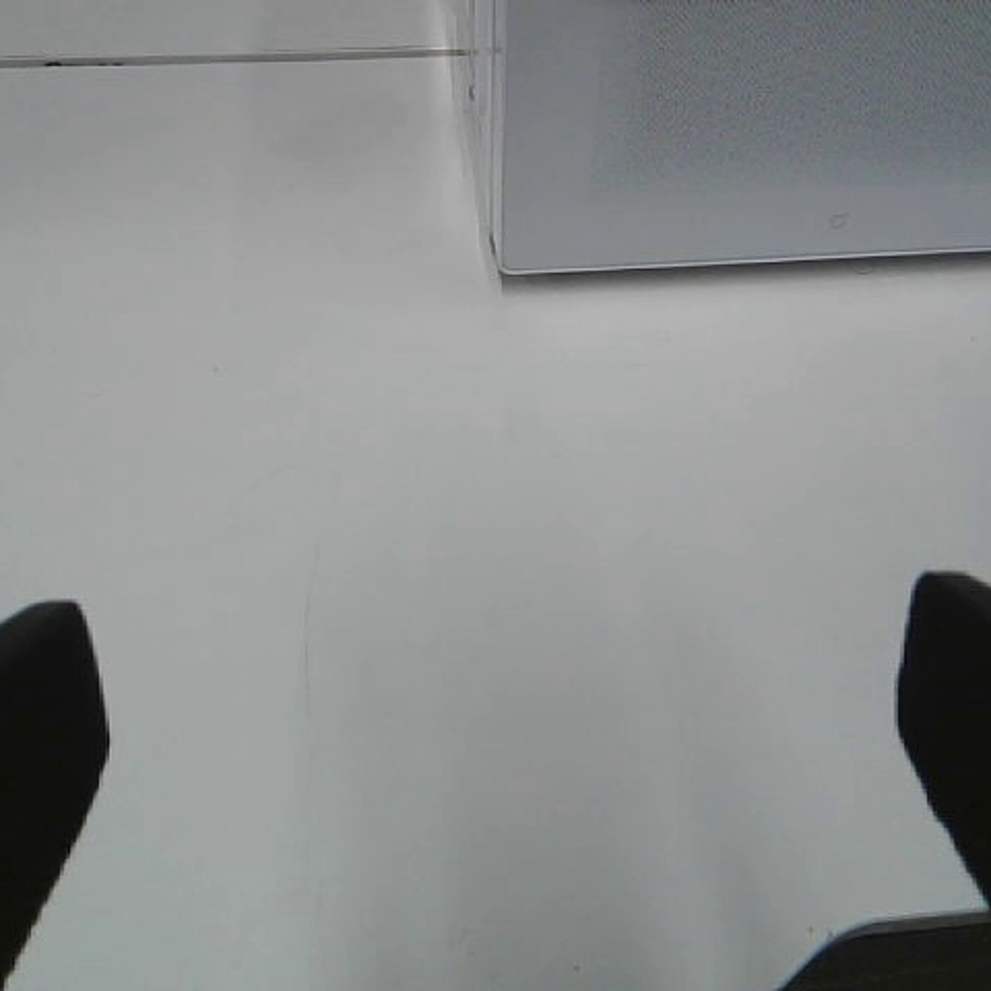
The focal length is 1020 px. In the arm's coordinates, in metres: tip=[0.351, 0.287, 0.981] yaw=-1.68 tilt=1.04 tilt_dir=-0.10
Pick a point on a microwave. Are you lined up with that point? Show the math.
Microwave: pixel (820, 126)
Going straight down, the gripper lands: below the image
Gap right in the image ~ 0.154 m
Gap up in the image ~ 0.379 m
Image right, in the arm's axes = (cos(yaw), sin(yaw)) = (cos(-1.68), sin(-1.68)) = (-0.109, -0.994)
Image up, in the arm's axes = (-sin(yaw), cos(yaw)) = (0.994, -0.109)
Move = gap right * image right + gap up * image up = 0.154 * (-0.109, -0.994) + 0.379 * (0.994, -0.109) = (0.360, -0.194) m
New position = tip + move = (0.351, 0.287) + (0.360, -0.194) = (0.711, 0.093) m
Length of the move = sqrt(0.360**2 + (-0.194)**2) = 0.409 m
Lined up (within 0.02 m)? 0.409 >= 0.02, so no
